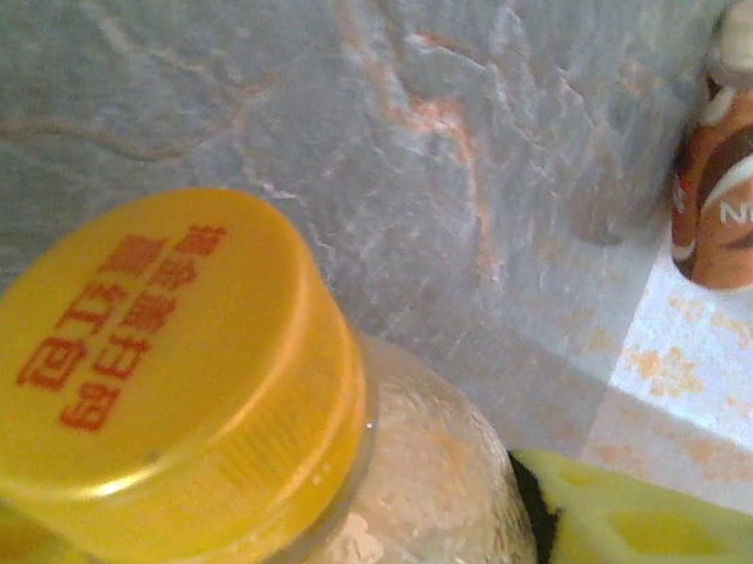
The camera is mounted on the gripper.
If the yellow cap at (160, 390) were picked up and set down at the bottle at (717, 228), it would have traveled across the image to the right.
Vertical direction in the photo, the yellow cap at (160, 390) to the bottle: up.
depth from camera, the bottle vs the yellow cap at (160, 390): farther
